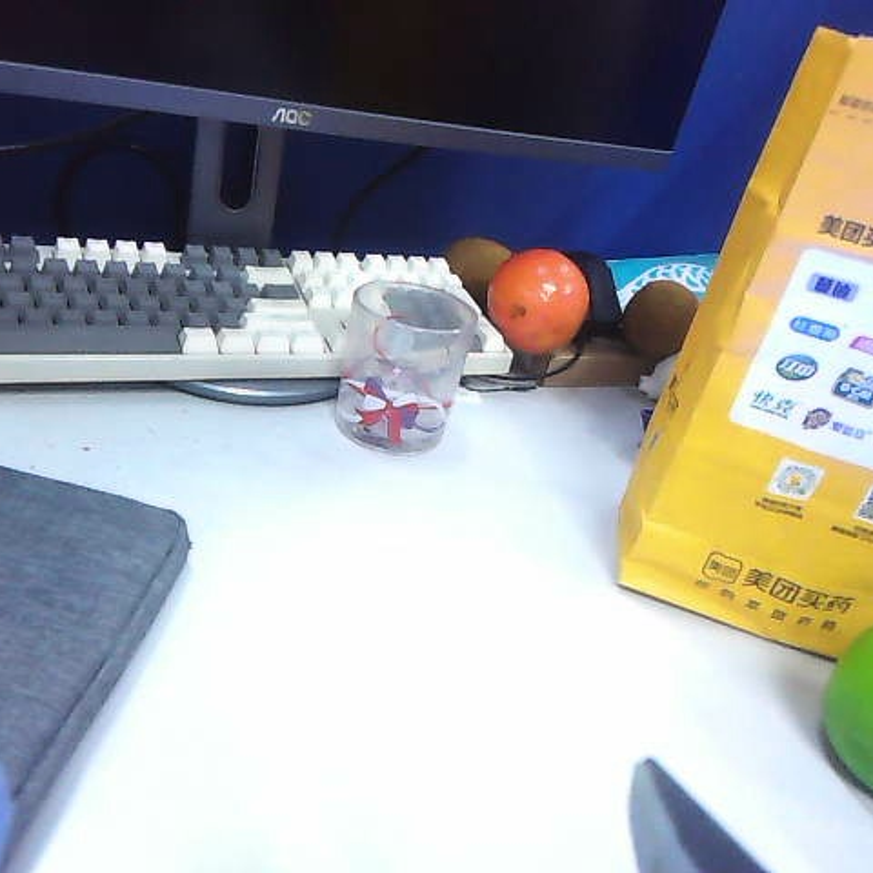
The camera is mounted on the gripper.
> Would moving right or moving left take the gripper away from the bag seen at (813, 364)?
left
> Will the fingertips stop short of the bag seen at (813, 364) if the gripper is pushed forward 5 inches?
yes
